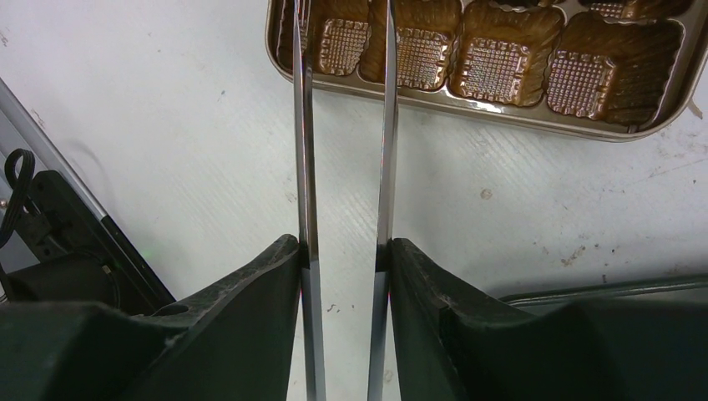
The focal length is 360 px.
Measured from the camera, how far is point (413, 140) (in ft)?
0.735

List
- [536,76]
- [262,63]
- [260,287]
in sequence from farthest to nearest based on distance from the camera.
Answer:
[262,63], [536,76], [260,287]

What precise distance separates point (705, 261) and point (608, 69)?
0.118 meters

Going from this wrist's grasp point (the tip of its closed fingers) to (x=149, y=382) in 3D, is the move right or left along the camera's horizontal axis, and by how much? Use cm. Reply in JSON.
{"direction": "left", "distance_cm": 2.0}

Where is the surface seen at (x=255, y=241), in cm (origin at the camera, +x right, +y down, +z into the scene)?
(-7.0, 3.1, 26.6)

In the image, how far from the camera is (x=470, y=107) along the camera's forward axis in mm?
162

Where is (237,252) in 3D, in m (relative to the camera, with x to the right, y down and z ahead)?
(-0.085, 0.039, 0.271)

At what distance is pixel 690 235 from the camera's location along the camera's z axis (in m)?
0.195

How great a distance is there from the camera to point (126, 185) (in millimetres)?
287

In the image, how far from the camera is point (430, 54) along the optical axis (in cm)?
20.1

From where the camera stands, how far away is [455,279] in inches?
3.79

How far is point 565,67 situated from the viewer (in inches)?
7.34

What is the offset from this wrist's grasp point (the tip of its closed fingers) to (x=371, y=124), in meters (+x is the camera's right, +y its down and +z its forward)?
(0.016, -0.066, 0.080)

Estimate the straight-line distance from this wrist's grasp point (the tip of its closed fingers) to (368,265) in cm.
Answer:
10.1

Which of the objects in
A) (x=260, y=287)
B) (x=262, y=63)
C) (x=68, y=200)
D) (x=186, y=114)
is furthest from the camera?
(x=68, y=200)

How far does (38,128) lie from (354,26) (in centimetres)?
28.2

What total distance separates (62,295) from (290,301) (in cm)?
23.2

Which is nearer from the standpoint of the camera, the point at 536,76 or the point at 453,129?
the point at 536,76

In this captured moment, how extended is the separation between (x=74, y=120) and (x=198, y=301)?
0.295m

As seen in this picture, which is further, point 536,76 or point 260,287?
point 536,76

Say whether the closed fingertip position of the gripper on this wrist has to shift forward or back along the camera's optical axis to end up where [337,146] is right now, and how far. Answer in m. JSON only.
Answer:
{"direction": "forward", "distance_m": 0.088}

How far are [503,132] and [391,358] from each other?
0.550 ft

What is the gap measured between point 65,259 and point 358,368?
0.238 meters

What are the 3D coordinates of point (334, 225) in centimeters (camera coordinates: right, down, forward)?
(-1.1, 1.8, 24.8)

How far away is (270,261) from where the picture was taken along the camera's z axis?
4.30 inches

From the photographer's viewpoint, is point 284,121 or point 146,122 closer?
point 284,121

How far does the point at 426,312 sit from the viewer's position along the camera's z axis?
74 millimetres
